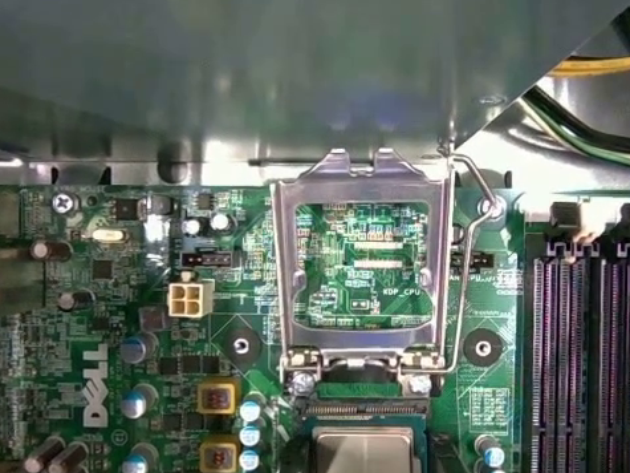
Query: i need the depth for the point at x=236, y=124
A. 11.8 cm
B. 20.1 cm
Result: A
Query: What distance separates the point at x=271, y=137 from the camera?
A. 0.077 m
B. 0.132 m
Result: B
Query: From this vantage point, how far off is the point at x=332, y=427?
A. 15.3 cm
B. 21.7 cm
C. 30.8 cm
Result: A
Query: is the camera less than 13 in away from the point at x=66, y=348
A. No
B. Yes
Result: B
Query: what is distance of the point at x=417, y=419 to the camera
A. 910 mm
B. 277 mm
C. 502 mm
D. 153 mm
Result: D
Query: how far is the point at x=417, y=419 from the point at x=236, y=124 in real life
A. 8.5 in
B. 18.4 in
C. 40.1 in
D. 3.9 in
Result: D
